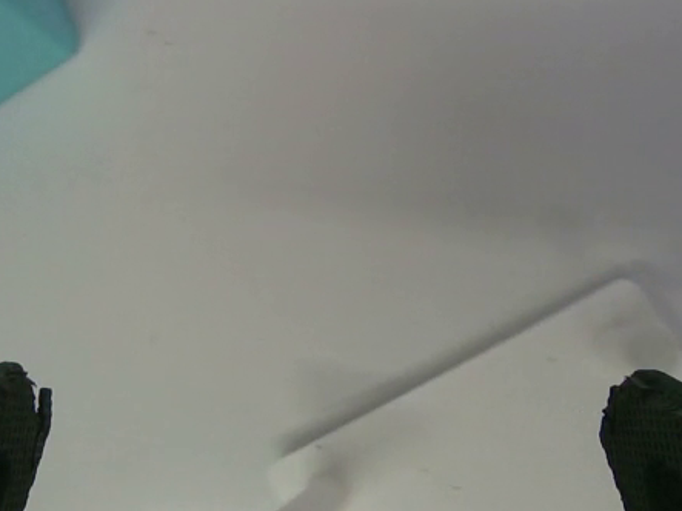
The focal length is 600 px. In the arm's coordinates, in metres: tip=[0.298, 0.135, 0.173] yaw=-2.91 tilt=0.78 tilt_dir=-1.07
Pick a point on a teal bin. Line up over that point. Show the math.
Teal bin: at (2, 33)
Where the gripper would land: (417, 382)
Gap right in the image ≈ -0.185 m
Gap up in the image ≈ 0.162 m
Image right, in the arm's axes = (cos(yaw), sin(yaw)) = (cos(-2.91), sin(-2.91)) = (-0.973, -0.230)
Image up, in the arm's axes = (-sin(yaw), cos(yaw)) = (0.230, -0.973)
Move = gap right × image right + gap up × image up = -0.185 × (-0.973, -0.230) + 0.162 × (0.230, -0.973) = (0.217, -0.115) m
New position = tip + move = (0.298, 0.135) + (0.217, -0.115) = (0.515, 0.020) m
Distance to move = √(0.217² + (-0.115)²) = 0.246 m
Lined up already (within 0.02 m)? 0.246 ≥ 0.02, so no
